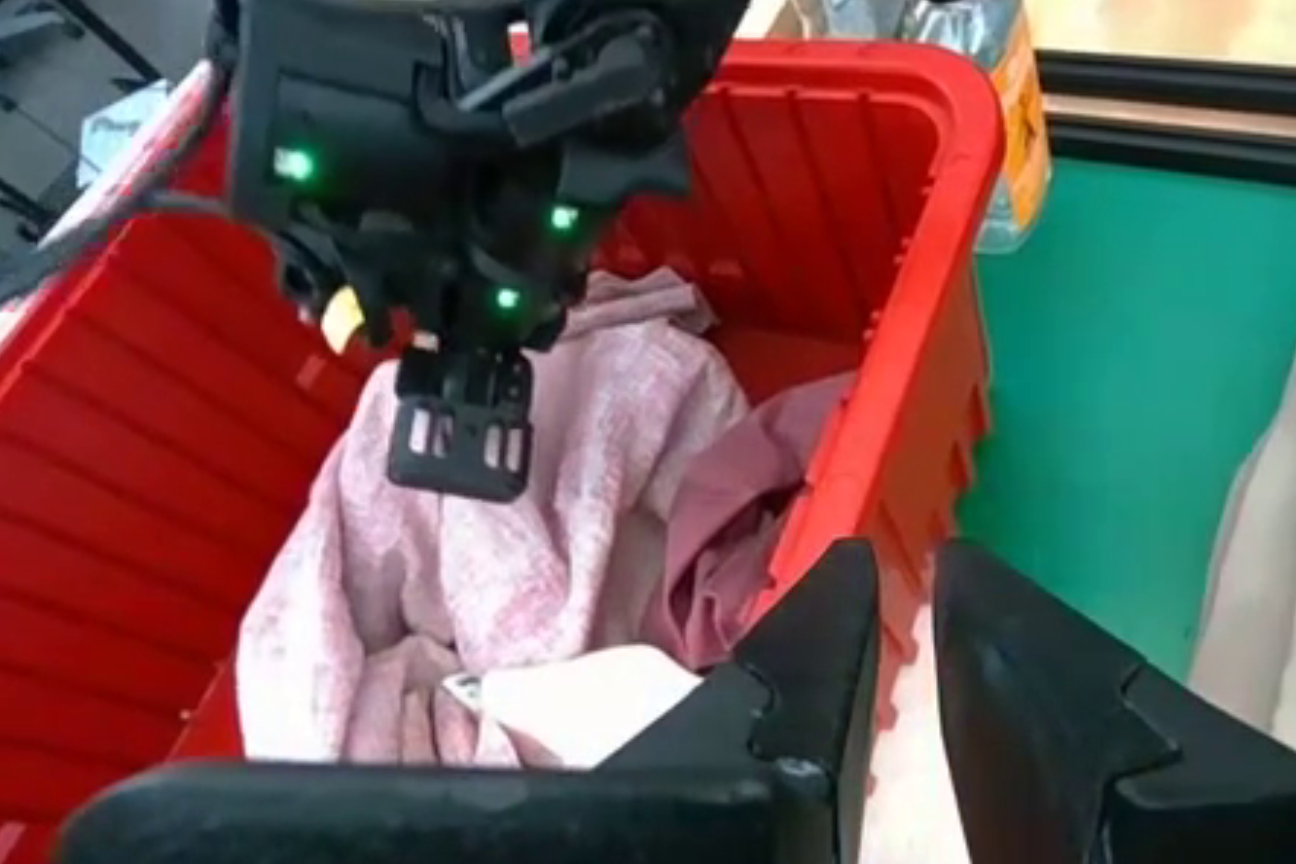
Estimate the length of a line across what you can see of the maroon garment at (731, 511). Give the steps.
Actual span ≈ 13.0 cm
Opposite edges: (670, 653), (783, 393)
Apparent span = √((783 - 670)² + (653 - 393)²) = 283 px
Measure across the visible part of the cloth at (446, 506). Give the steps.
Actual span ≈ 17.4 cm
Opposite edges: (338, 450), (646, 610)
Apparent span = √((646 - 338)² + (610 - 450)²) = 347 px
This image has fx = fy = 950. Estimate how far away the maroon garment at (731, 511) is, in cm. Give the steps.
Depth = focal length × actual span / apparent span = 950 × 13.0 / 283 = 43.6 cm
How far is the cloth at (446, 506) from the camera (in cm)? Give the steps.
Depth = focal length × actual span / apparent span = 950 × 17.4 / 347 = 47.6 cm
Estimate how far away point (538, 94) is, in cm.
28.1
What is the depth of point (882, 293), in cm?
47.9
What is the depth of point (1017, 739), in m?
0.075
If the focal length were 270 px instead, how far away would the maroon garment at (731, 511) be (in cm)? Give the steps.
Depth = focal length × actual span / apparent span = 270 × 13.0 / 283 = 12.4 cm
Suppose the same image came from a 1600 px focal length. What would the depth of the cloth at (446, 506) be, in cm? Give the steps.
Depth = focal length × actual span / apparent span = 1600 × 17.4 / 347 = 80.2 cm
